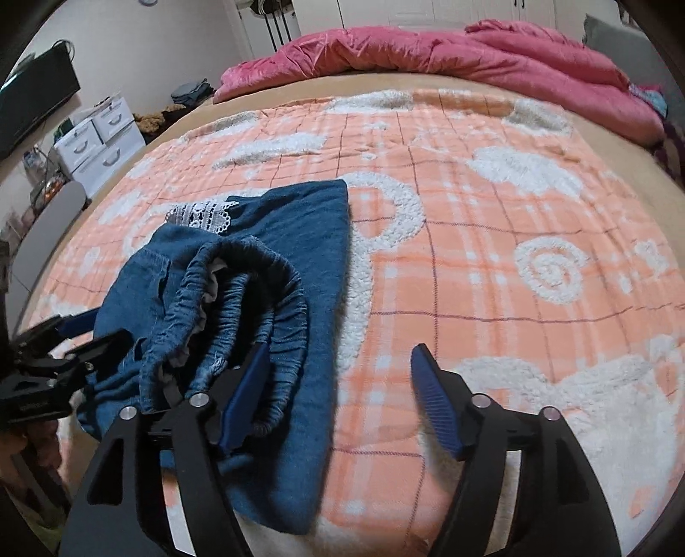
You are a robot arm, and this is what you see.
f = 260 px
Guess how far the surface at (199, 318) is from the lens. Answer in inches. About 4.1 in.
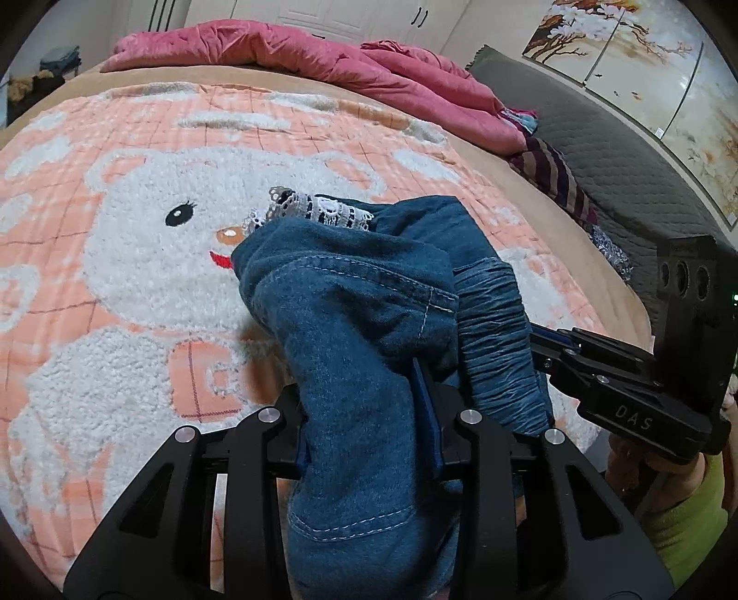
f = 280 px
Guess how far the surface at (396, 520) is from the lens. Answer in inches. About 2.7 in.
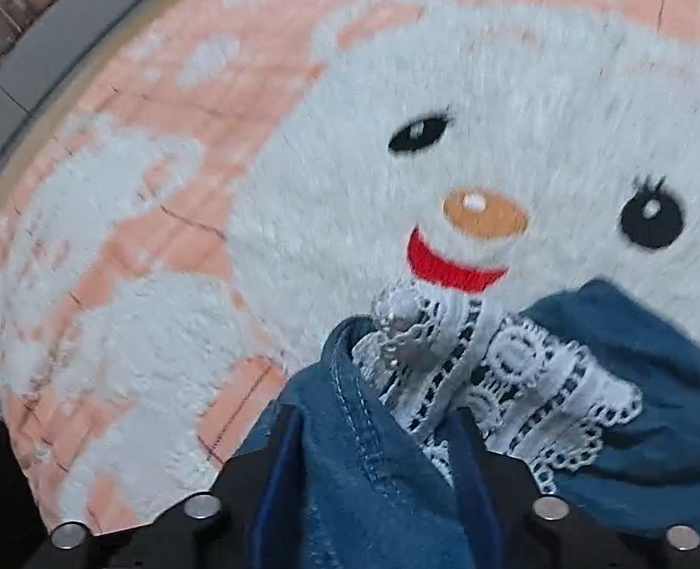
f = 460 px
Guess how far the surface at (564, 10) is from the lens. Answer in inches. About 8.6 in.
